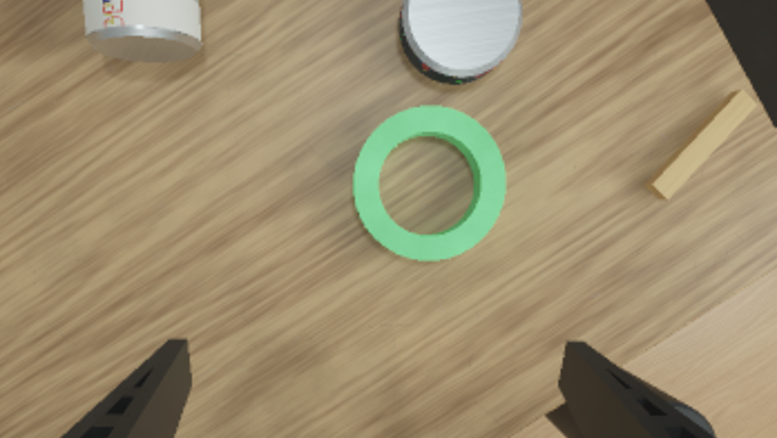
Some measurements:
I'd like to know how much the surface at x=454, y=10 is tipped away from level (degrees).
Approximately 0°.

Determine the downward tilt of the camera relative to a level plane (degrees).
Approximately 85°.

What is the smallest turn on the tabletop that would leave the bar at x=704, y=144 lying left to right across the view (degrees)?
Approximately 48°.

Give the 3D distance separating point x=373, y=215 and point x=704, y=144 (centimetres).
Approximately 25.7 centimeters.

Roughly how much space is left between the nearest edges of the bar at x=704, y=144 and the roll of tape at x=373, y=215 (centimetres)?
Approximately 11.6 centimeters.

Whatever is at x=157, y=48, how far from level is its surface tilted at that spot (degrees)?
Approximately 90°.

